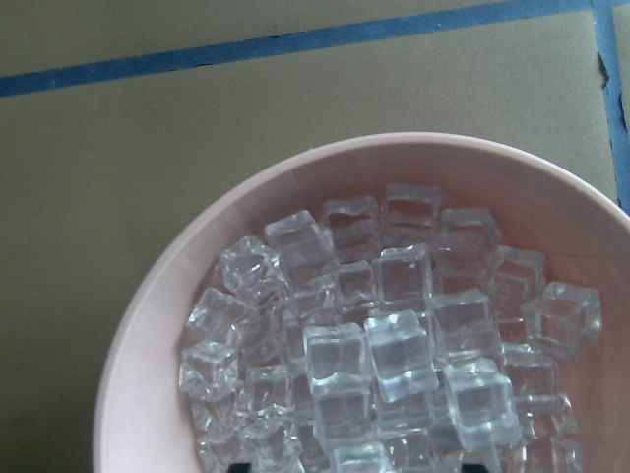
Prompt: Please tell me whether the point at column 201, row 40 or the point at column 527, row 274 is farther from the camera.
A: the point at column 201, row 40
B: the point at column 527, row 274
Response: A

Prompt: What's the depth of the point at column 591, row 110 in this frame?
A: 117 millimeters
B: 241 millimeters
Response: B

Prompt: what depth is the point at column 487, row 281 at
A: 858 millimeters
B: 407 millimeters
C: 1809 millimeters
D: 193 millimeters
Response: D

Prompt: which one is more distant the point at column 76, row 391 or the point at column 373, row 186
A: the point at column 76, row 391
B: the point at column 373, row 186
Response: A

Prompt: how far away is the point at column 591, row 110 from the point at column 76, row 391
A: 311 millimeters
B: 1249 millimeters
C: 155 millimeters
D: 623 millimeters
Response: A

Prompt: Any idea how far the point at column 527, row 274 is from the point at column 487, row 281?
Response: 16 millimeters

